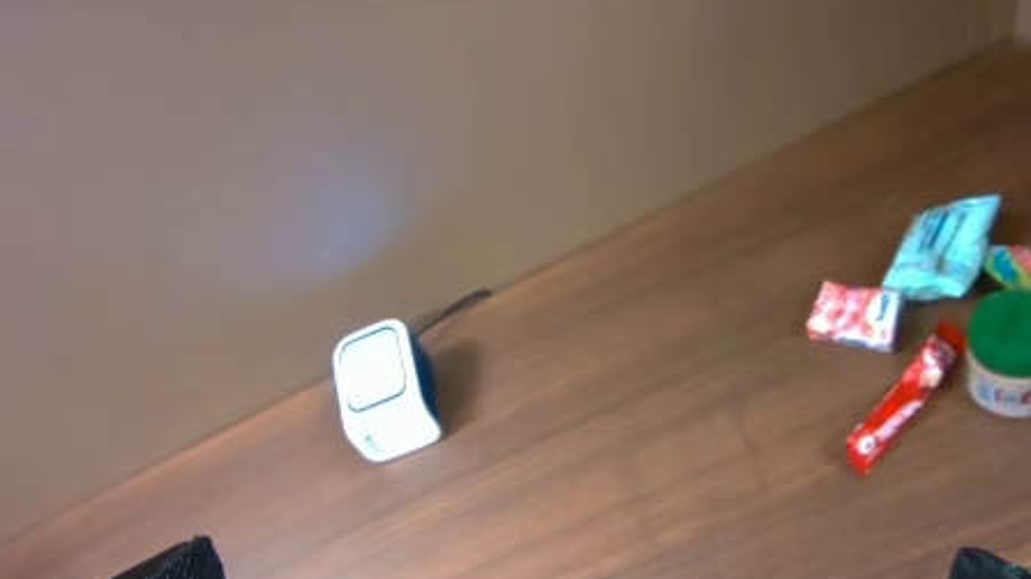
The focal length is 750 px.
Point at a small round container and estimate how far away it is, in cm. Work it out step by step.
Position in the image: (1020, 324)
Opposite edges: (1015, 416), (1021, 292)
Apparent size = sqrt((1021 - 1015)^2 + (416 - 292)^2) = 124 px
True size: about 9.6 cm
Distance = focal length * true size / apparent size = 750 * 9.6 / 124 = 58.1 cm
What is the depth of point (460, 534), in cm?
70.7
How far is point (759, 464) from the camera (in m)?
0.639
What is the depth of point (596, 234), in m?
0.887
